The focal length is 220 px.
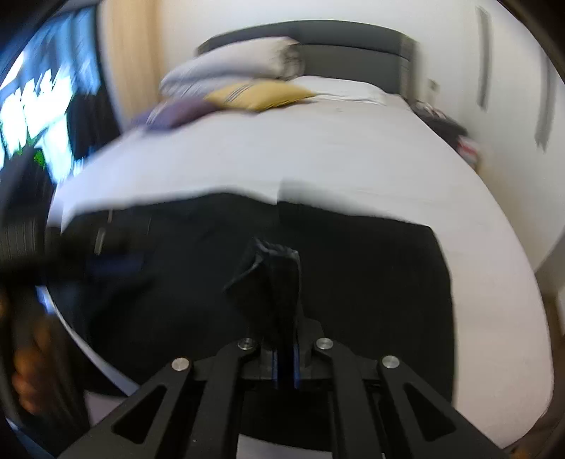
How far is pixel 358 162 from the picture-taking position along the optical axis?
0.422 m

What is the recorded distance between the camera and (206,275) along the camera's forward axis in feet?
0.687

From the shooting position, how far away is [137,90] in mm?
1404

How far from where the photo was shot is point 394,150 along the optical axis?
48.7 cm

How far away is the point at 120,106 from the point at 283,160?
2.106 meters

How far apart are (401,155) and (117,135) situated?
209.1cm

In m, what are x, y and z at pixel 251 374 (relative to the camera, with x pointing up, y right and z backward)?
(-0.047, -0.011, -0.068)

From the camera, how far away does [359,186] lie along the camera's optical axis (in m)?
0.354

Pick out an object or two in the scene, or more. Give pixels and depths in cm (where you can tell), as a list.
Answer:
- black denim (268, 279)
- dark grey headboard (353, 46)
- jeans (371, 282)
- purple cushion (173, 113): 67.5 cm
- yellow cushion (258, 94): 72.8 cm

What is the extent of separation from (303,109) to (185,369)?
98.0 centimetres

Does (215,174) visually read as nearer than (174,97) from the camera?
Yes

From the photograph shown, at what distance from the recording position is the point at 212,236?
0.246 meters

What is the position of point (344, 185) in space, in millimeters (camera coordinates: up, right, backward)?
(104, 109, -356)

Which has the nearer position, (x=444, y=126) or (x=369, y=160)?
(x=369, y=160)

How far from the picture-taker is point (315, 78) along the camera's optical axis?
1.268m

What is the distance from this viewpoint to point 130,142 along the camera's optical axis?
2.563ft

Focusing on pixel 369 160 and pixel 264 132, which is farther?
pixel 264 132

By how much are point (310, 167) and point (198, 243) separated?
27.2 centimetres
